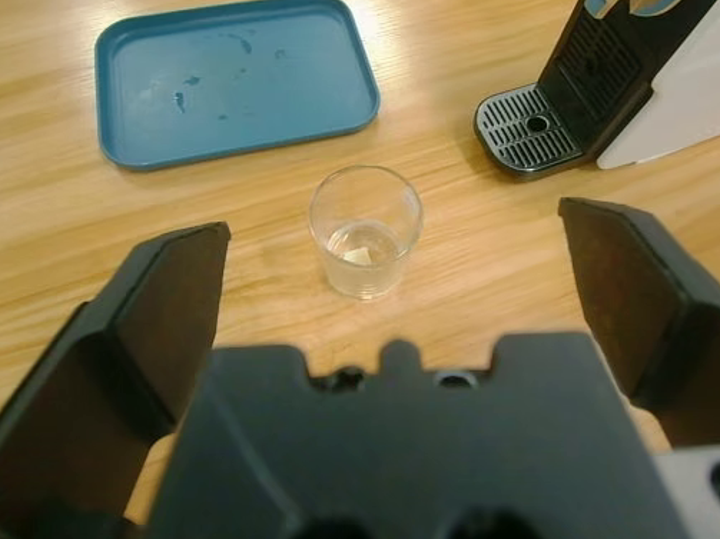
### Measure the straight-line distance from the blue tray seen at [232, 76] to the coffee seen at [358, 246].
1) 20.7 cm
2) 36.2 cm
1)

### Can u tell how long the blue tray seen at [232, 76] is
1) 24.4 cm
2) 5.1 cm
3) 11.1 cm
4) 53.6 cm
1)

### Who's farther from the camera here, the blue tray seen at [232, 76] or the coffee seen at [358, 246]?
1) the blue tray
2) the coffee
1)

### Tell me the distance from the viewpoint to the drip grate seen at [538, 126].
1) 16.8 cm
2) 25.2 cm
3) 37.6 cm
3)

